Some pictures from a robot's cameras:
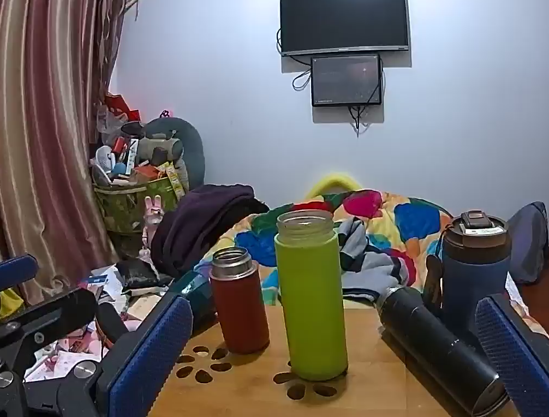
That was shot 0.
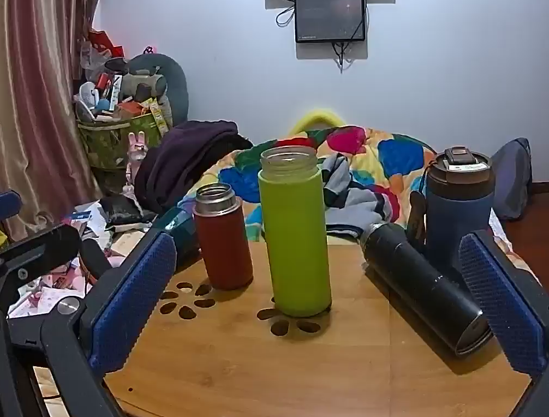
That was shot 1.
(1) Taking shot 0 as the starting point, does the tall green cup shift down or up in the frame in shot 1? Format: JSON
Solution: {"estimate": "up"}
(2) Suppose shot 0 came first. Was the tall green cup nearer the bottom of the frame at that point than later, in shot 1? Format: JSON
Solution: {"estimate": "yes"}
